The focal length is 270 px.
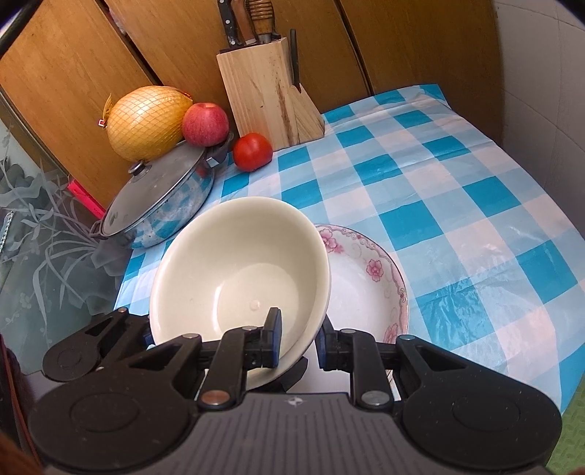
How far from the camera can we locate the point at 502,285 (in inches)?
7.38

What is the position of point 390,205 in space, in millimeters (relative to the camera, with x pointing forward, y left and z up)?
(295, -109, 55)

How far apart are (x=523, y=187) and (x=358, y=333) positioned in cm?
30.0

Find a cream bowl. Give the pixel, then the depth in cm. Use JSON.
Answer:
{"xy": [238, 270], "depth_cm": 17.4}

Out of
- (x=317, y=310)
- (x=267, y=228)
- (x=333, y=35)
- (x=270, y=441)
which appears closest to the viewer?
(x=270, y=441)

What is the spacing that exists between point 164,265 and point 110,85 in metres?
0.53

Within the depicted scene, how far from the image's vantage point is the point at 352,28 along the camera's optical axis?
369 mm

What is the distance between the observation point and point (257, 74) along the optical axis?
1.203 ft

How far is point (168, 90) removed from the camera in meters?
0.38

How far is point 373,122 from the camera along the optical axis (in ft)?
1.40

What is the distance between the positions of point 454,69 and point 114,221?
2.433ft

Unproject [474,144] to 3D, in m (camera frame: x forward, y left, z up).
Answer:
(0.303, -0.255, 0.156)

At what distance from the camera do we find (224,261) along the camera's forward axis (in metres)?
0.17

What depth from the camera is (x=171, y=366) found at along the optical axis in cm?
6.7

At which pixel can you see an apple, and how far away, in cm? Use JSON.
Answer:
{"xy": [206, 123], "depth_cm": 38.2}

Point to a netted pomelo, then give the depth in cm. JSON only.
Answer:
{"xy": [146, 121], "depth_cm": 36.1}

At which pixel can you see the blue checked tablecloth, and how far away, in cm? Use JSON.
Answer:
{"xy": [457, 205], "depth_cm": 25.8}

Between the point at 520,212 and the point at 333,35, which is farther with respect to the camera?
the point at 333,35

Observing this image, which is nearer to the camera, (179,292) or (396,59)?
(179,292)

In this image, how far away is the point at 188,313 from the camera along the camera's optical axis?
0.16 meters

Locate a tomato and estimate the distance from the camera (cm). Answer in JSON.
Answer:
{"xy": [252, 151], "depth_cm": 42.9}

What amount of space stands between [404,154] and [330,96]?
0.797 feet

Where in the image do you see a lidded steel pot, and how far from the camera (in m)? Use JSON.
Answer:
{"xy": [161, 197], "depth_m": 0.361}
